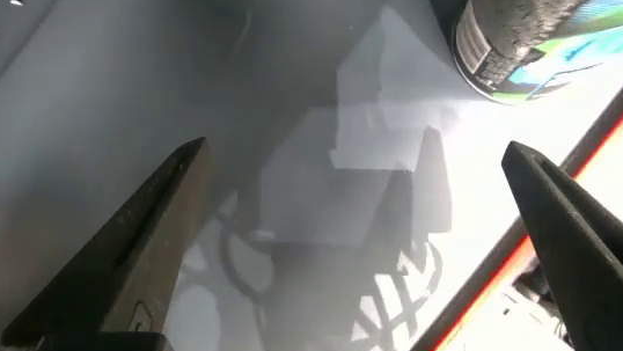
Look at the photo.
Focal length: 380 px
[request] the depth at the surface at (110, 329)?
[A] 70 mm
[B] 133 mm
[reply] A
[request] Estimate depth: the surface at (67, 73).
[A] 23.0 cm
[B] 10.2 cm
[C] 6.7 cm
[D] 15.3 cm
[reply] A
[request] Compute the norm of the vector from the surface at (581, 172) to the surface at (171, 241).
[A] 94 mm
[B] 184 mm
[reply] B
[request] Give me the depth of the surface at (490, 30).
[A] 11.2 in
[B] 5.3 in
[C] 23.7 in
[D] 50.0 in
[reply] B
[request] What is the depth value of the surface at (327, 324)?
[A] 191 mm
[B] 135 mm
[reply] A
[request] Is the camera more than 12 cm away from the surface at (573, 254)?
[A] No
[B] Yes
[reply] A
